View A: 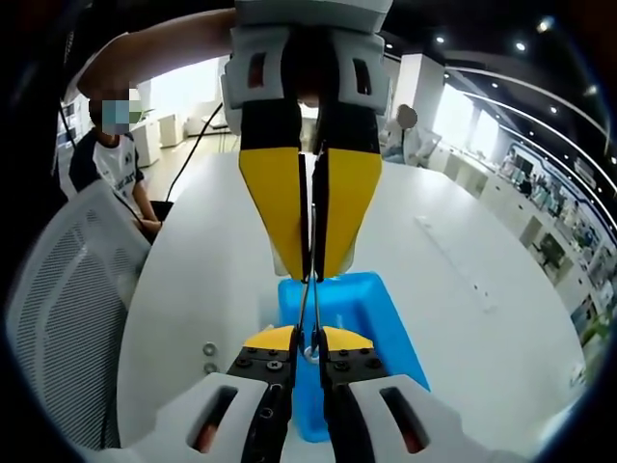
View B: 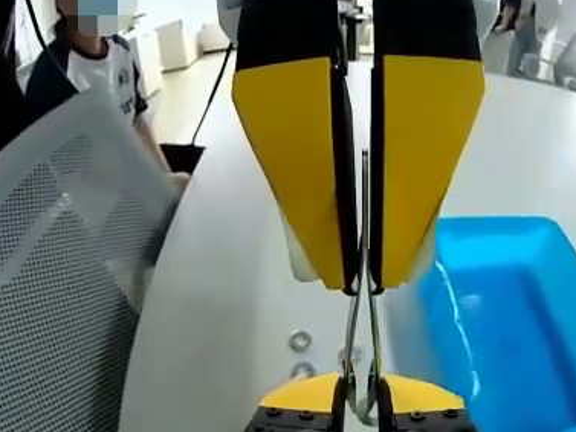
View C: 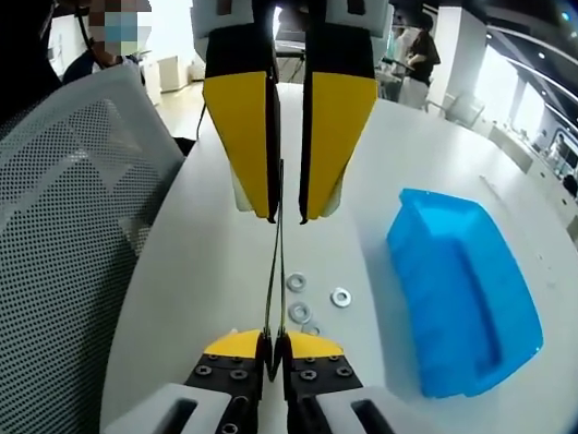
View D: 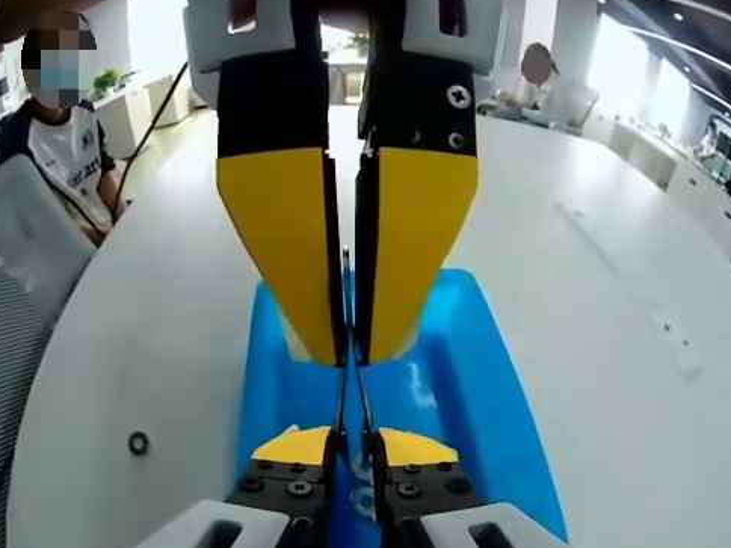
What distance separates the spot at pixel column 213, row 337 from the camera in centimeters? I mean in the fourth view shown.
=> 19.7 centimeters
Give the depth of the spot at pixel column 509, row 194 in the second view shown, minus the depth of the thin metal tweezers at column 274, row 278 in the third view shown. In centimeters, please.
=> 13.2 centimeters
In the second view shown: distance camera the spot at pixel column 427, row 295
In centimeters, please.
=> 20.4 centimeters
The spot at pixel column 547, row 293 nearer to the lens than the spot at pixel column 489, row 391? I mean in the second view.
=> no
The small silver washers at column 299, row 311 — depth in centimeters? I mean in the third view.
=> 14.9 centimeters
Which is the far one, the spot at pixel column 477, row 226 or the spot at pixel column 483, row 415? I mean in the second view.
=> the spot at pixel column 477, row 226
